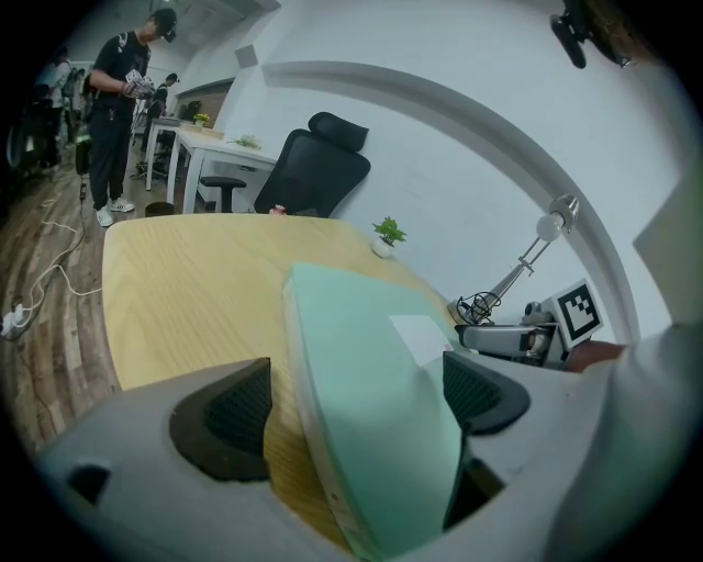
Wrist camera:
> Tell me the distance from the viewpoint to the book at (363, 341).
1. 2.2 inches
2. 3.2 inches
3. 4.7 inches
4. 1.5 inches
3.
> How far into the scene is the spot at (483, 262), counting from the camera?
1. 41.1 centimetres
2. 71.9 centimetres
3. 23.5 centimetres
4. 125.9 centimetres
2.
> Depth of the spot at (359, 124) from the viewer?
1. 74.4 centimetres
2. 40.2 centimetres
1.
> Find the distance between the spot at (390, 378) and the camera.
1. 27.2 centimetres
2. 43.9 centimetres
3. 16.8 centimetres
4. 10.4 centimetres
4.
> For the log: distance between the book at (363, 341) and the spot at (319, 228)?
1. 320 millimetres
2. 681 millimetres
1.
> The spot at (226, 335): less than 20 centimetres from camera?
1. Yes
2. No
1.
